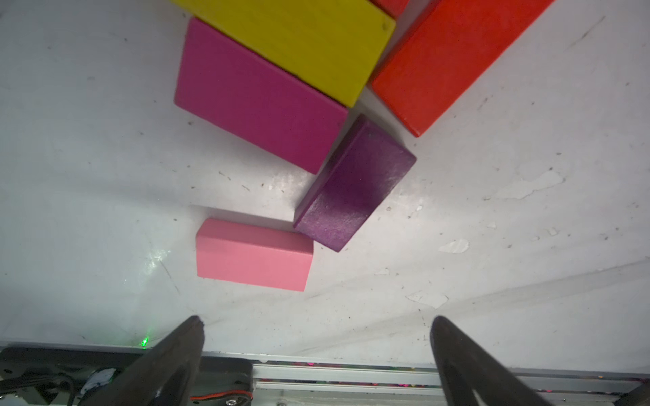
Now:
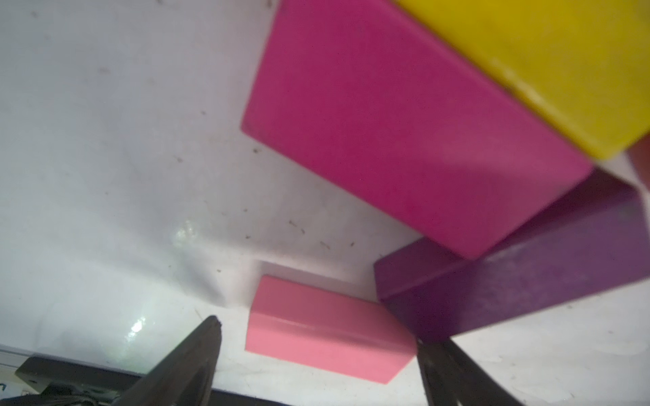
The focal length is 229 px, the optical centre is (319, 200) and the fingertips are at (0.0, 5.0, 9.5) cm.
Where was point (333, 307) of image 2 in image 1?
[259, 233]
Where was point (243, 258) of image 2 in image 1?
[191, 205]
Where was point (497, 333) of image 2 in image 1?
[376, 247]
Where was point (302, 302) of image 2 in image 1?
[235, 231]
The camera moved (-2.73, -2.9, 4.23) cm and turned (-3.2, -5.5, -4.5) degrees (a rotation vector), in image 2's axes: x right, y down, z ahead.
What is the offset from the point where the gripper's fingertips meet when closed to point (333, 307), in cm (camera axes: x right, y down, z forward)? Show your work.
In image 1: (259, 233)
Lens distortion: small
Without the rotation = (259, 233) rotated by (3.2, 5.5, 4.5) degrees = (280, 216)
Shift in y = 216 - 307 = -91 px
Pixels from centre = 216 - 200 = 16 px
Depth = (focal length · move down - pixels from centre · move ahead) / shift = (229 · (-2.9) - 16 · 4.23) / (-91) = (-664.1 - 67.68) / (-91) = -731.78 / (-91) = 8.0 cm
Right of the camera ≈ 0.5 cm
Down from the camera ≈ 3.5 cm
Offset = (right, down, depth) - fingertips = (0.5, 3.5, 8.0) - (0.0, 5.0, 9.5) = (0.5, -1.5, -1.5) cm
Between the fingers? no
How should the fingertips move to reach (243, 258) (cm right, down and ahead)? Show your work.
In image 1: (191, 205)
Lens distortion: small
Without the rotation = (191, 205) rotated by (3.2, 5.5, 4.5) degrees = (219, 184)
Shift in y = 184 - 258 = -74 px
Pixels from centre = 184 - 200 = -16 px
Depth = (focal length · move down - pixels from centre · move ahead) / shift = (229 · (-2.9) - (-16) · 4.23) / (-74) = (-664.1 - (-67.68)) / (-74) = -596.42 / (-74) = 8.1 cm
Right of the camera = (x - centre x) · depth / focal length = (243 - 319) · 8.1 / 229 = -2.7 cm
Down from the camera = (y - centre y) · depth / focal length = (258 - 200) · 8.1 / 229 = 2.1 cm
Offset = (right, down, depth) - fingertips = (-2.7, 2.1, 8.1) - (0.0, 5.0, 9.5) = (-2.7, -2.9, -1.4) cm
Between the fingers? no
